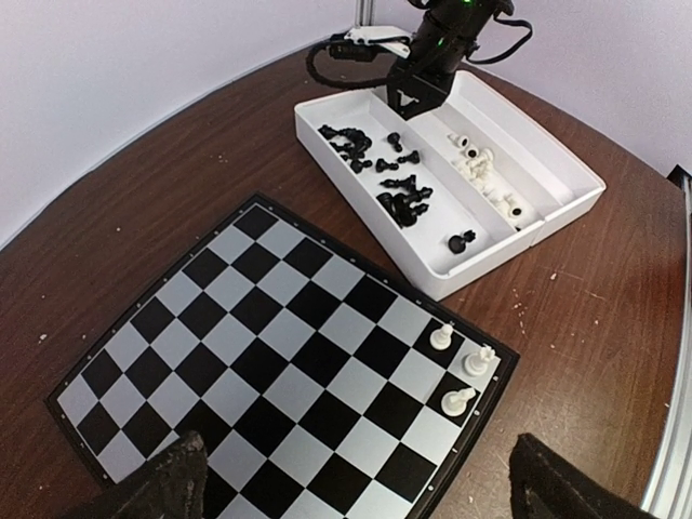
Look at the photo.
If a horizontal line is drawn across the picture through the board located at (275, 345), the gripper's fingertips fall below it.
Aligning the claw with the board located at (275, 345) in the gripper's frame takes 2.4in to the left and 2.8in down.
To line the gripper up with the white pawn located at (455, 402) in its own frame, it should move 2.5in to the right and 3.3in down.
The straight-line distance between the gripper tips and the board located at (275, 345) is 6.9in.
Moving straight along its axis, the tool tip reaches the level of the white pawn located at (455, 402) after 4.1in.
